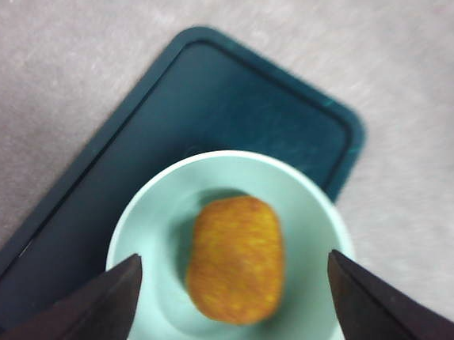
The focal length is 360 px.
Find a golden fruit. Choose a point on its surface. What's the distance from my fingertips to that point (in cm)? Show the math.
Where the fingertips would meet: pixel (239, 262), depth ≈ 12.3 cm
Golden fruit: pixel (235, 258), depth ≈ 18.9 cm
Ahead = object depth - fingertip depth = 18.9 - 12.3 = 6.6 cm
Right of the fingertips ≈ -0.1 cm
Down from the fingertips ≈ 1.4 cm
Total distance = √(ahead² + right² + down²) = √(6.6² + (-0.1)² + 1.4²) = 6.7 cm
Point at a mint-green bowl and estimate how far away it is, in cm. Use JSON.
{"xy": [148, 247], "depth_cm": 21.1}
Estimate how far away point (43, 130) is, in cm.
24.9
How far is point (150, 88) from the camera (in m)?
0.263
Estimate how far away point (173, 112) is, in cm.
26.0
